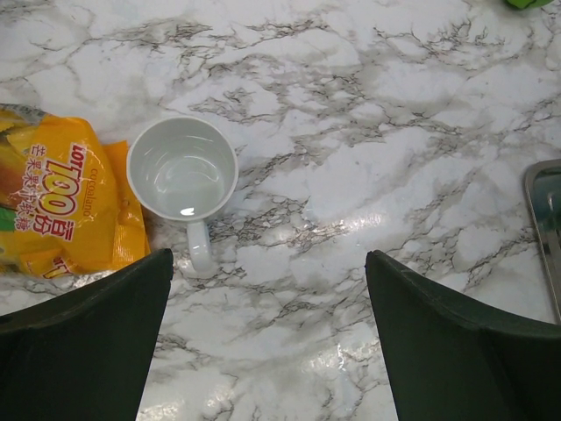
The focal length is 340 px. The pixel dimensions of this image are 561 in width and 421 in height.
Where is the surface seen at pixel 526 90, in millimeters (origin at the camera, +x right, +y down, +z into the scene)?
(338, -172, 471)

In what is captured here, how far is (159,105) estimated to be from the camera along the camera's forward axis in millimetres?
366

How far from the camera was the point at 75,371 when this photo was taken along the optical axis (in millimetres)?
81

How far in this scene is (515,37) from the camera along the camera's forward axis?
481 millimetres

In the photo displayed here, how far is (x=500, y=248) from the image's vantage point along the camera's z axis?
16.83 inches

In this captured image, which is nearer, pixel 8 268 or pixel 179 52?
pixel 8 268

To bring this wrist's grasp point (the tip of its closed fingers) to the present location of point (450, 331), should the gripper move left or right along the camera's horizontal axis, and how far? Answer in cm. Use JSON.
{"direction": "right", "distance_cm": 4.3}

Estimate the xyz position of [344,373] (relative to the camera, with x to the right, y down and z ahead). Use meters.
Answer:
(0.066, 0.170, 0.367)

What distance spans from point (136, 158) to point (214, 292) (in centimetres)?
15.3

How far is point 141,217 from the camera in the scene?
0.313m

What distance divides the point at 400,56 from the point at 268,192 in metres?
0.251

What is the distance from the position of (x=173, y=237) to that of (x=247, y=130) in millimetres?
141

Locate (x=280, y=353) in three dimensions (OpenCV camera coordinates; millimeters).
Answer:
(-2, 145, 356)

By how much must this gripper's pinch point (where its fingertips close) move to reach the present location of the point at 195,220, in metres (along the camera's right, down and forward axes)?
(-0.063, -0.014, 0.124)

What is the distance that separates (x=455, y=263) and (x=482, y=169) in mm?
129

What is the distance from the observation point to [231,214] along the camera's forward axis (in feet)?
1.201

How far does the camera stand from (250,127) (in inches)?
15.10

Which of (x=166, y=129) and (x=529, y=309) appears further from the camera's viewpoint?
(x=529, y=309)

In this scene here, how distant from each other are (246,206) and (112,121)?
0.165 meters

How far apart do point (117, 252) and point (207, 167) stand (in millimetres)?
126

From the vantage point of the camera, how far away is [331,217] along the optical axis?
1.273ft

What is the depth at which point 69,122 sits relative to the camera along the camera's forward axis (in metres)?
0.284

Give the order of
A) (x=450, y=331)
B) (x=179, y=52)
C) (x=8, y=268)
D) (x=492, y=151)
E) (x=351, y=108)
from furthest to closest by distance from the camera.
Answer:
(x=492, y=151)
(x=351, y=108)
(x=179, y=52)
(x=8, y=268)
(x=450, y=331)

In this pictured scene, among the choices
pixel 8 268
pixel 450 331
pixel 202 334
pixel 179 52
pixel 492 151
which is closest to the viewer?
pixel 450 331

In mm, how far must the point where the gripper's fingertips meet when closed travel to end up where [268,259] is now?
220

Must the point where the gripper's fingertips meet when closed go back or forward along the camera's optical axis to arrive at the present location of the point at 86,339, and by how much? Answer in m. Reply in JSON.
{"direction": "back", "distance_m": 0.064}

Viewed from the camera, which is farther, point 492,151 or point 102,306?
point 492,151
